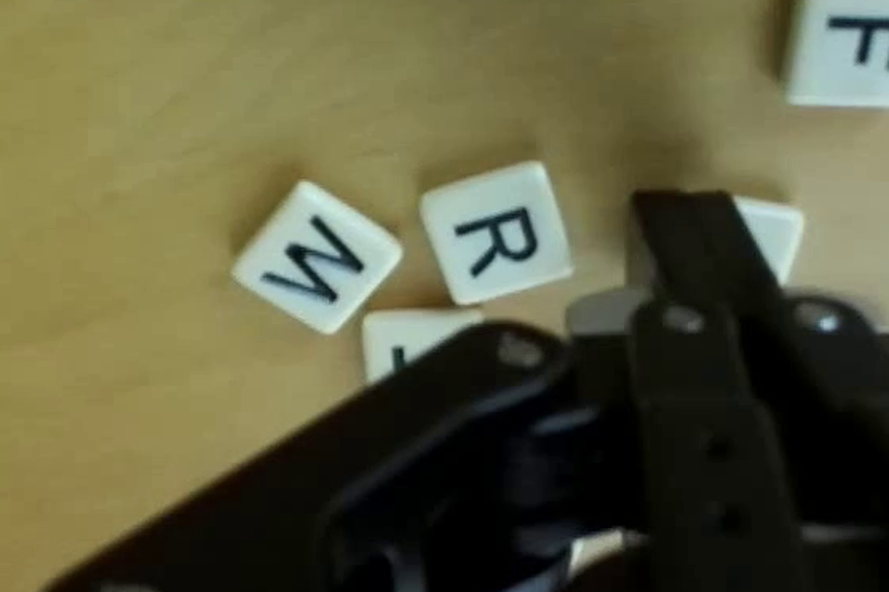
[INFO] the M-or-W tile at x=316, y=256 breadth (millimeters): 19
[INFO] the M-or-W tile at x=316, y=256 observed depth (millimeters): 167
